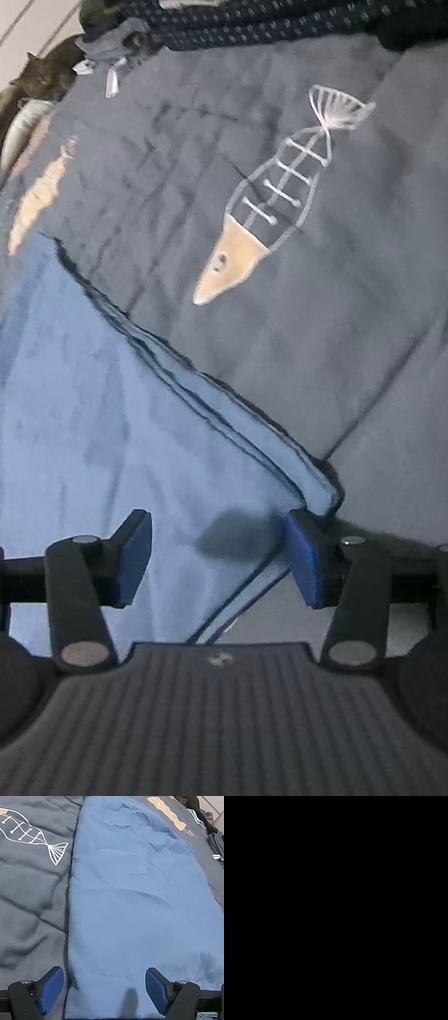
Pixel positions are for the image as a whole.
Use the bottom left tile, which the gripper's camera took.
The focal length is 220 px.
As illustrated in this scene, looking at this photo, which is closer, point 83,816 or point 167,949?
point 167,949

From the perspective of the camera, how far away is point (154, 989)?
0.385 feet

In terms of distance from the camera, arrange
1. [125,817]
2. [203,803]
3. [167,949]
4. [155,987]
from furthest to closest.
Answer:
[203,803], [125,817], [167,949], [155,987]

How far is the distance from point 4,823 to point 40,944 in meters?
0.15

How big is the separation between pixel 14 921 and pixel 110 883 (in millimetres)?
116

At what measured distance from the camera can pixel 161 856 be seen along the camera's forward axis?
41.0 centimetres

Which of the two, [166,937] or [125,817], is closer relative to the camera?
[166,937]

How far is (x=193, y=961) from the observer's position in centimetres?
25.6

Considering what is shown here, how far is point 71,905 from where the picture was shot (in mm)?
195

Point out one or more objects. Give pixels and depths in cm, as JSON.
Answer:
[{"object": "blue garment", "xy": [136, 899], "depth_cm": 25.7}]

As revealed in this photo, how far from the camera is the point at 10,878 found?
18.6 centimetres

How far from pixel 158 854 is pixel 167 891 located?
11.3 cm

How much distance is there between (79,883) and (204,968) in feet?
0.64

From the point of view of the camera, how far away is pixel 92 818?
0.32m

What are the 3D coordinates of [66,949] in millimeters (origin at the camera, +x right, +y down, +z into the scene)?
(-40, 36, 190)

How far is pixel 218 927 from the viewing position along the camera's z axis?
0.40 meters

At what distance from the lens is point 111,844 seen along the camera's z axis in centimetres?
30.6

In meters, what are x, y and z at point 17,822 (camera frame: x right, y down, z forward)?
(-0.110, -0.102, 0.234)
